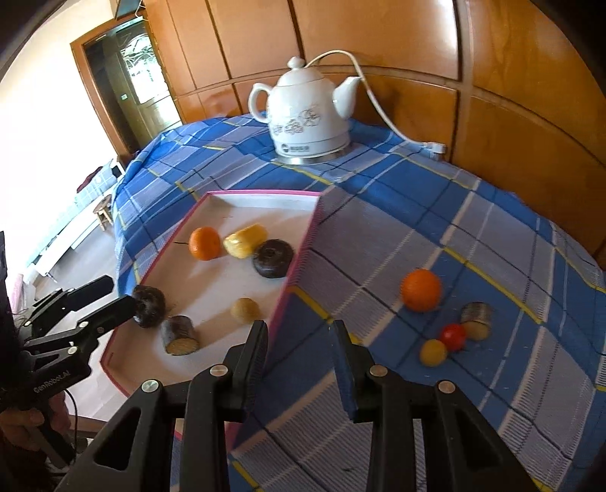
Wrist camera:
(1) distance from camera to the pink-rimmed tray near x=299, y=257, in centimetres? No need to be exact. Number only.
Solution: 23
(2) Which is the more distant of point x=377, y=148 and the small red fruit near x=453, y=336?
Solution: point x=377, y=148
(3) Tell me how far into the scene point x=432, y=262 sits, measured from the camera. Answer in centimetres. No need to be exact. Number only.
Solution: 23
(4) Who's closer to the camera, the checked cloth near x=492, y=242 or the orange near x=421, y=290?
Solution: orange
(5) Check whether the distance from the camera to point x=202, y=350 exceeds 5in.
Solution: Yes
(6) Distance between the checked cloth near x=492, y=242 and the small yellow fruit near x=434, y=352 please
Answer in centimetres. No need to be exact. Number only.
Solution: 19
